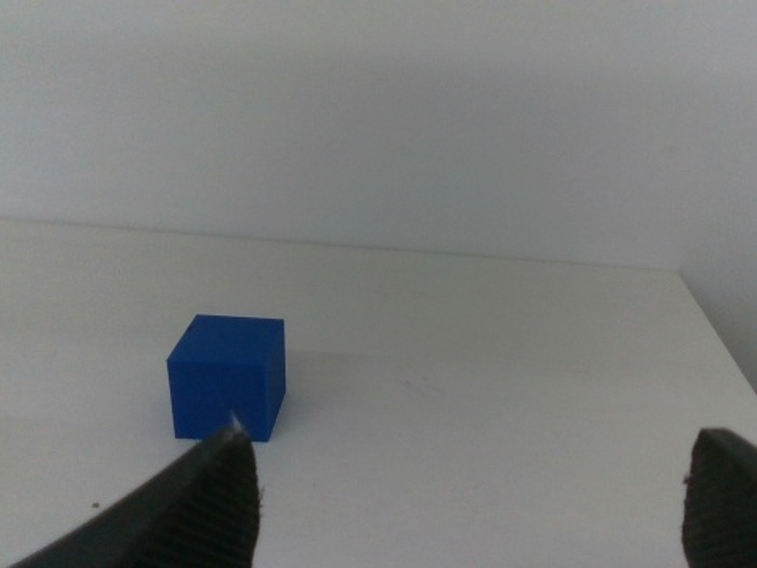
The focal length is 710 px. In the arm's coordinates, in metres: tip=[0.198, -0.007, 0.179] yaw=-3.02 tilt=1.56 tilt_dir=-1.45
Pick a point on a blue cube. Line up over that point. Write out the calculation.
Blue cube: at (226, 376)
Spot straight below the gripper: below the image
Error right in the image ≈ -0.111 m
Error up in the image ≈ 0.228 m
Image right, in the arm's axes = (cos(yaw), sin(yaw)) = (cos(-3.02), sin(-3.02)) = (-0.993, -0.121)
Image up, in the arm's axes = (-sin(yaw), cos(yaw)) = (0.121, -0.993)
Move = error right × image right + error up × image up = -0.111 × (-0.993, -0.121) + 0.228 × (0.121, -0.993) = (0.138, -0.213) m
New position = tip + move = (0.198, -0.007) + (0.138, -0.213) = (0.336, -0.220) m
Length of the move = √(0.138² + (-0.213)²) = 0.254 m
Lined up before the move (within 0.02 m)? 0.254 ≥ 0.02, so no
